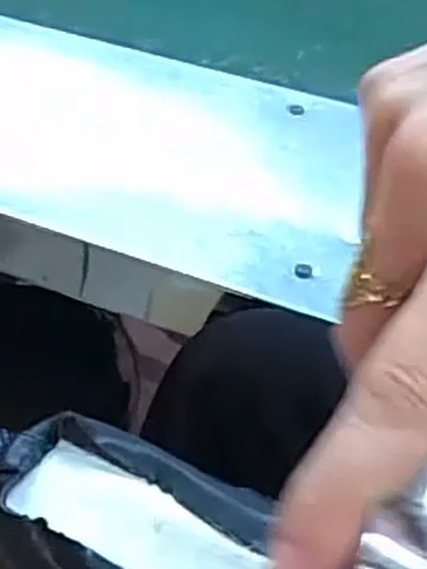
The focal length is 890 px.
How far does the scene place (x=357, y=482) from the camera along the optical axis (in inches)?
6.43

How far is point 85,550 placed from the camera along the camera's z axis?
0.28 meters

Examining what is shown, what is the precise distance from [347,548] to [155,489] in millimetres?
149

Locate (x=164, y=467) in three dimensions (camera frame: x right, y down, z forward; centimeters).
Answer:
(-1.7, 6.5, 31.1)

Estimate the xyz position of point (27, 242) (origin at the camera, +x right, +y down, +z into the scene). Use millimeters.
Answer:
(-126, -28, 598)

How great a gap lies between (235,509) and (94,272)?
311 millimetres

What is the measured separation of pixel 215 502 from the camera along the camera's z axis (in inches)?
11.85

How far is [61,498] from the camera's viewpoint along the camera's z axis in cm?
29.3

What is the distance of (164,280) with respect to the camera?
1.883 feet

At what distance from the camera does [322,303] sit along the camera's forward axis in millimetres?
548

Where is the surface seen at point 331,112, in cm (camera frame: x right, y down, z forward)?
(8.9, -13.0, 68.9)

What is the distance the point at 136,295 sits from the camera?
0.59m

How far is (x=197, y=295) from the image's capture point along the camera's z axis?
0.57 meters

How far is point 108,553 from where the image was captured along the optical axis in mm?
283
